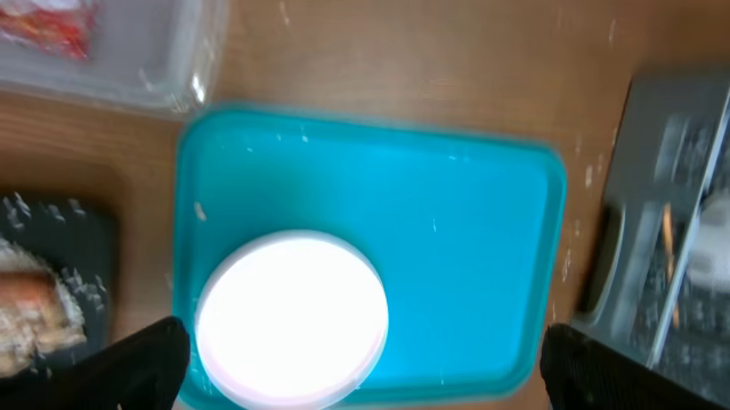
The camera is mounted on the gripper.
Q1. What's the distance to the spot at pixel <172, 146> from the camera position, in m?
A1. Maybe 0.330 m.

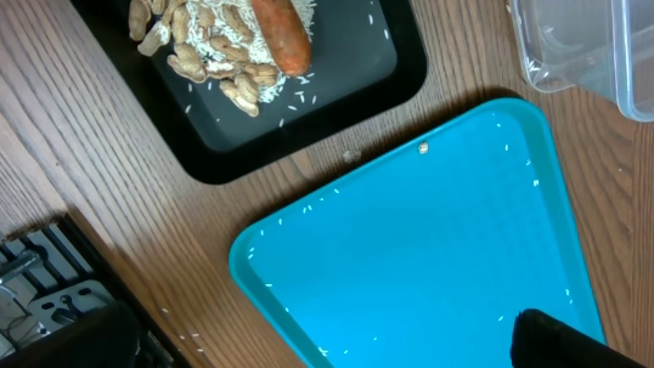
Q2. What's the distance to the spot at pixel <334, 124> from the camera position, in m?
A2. Maybe 0.300 m.

